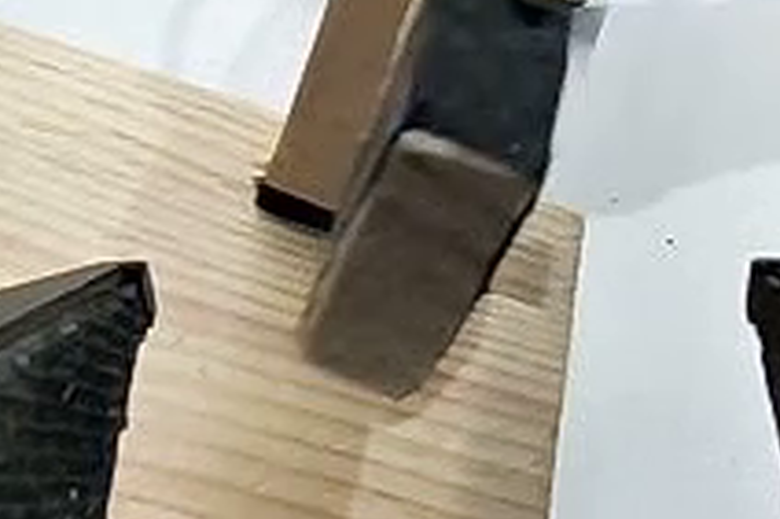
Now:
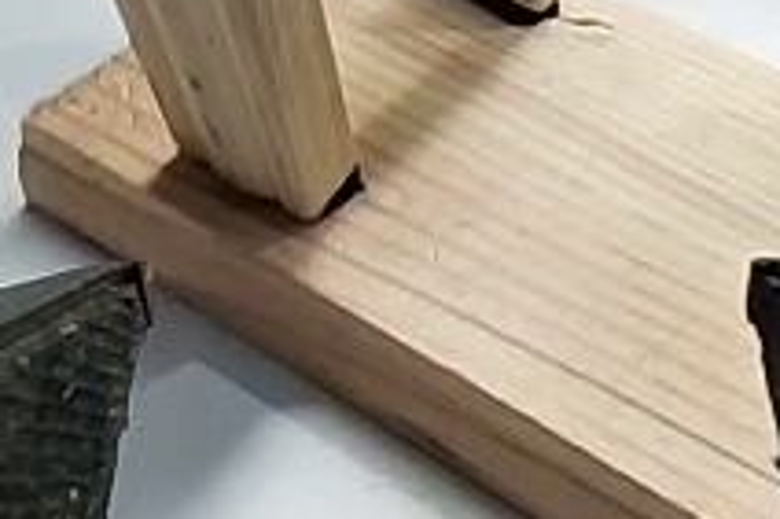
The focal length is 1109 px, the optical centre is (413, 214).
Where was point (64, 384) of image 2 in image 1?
on the gripper
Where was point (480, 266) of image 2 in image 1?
out of view
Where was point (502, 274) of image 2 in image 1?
out of view
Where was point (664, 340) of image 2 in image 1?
out of view
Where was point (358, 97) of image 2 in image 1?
out of view
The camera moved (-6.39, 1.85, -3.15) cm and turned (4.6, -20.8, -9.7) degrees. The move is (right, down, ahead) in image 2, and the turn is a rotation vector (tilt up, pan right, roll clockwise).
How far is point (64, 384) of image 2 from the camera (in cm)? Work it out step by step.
Same point in image 1: it moves with the camera, so can't triangulate
Estimated depth ≈ 8.5 cm
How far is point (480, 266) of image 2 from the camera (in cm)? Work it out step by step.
Same point in image 1: out of view, so can't triangulate
Estimated depth ≈ 21.0 cm
